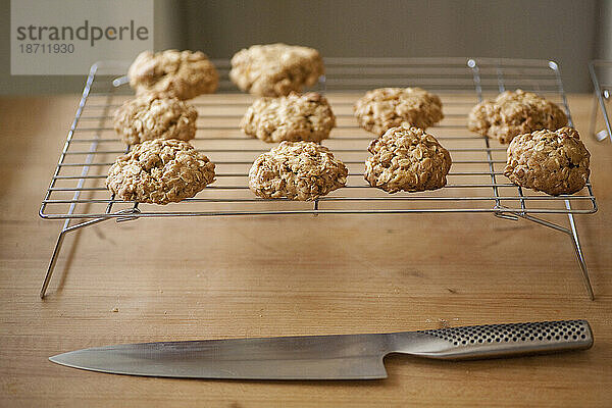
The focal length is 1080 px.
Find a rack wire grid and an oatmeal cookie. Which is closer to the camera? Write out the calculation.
Rack wire grid: pixel (346, 144), depth: about 89.5 cm
Oatmeal cookie: pixel (160, 172), depth: about 71.0 cm
Comparison: 71.0 < 89.5
Answer: oatmeal cookie
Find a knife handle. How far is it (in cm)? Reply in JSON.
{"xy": [502, 341], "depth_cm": 66.0}
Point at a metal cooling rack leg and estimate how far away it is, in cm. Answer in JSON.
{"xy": [579, 252], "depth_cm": 73.3}
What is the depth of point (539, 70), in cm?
114.2
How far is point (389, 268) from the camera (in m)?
0.75
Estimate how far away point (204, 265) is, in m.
0.76
